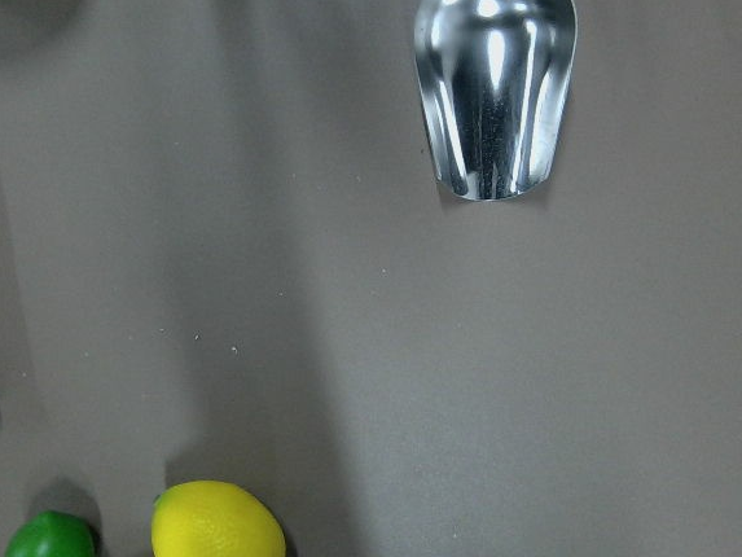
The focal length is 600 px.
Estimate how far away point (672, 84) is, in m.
0.39
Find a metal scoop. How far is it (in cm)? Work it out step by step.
Position in the image: (495, 78)
Opposite edges: (416, 68), (571, 68)
Apparent span = 571 - 416 = 155 px
Actual span ≈ 9.3 cm
Distance = focal length * actual span / apparent span = 600 * 9.3 / 155 = 36.0 cm
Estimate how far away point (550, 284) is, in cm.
39.3
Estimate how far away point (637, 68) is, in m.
0.39
